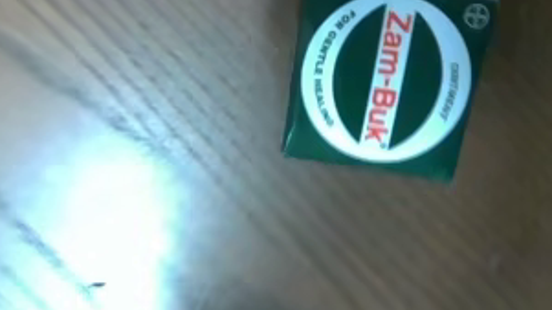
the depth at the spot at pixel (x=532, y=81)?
~22.6 cm
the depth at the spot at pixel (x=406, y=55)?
~19.8 cm
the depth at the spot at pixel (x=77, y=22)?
~21.9 cm
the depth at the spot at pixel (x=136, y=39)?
~22.0 cm
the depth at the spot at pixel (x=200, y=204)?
~23.7 cm
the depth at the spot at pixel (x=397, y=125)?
~20.4 cm
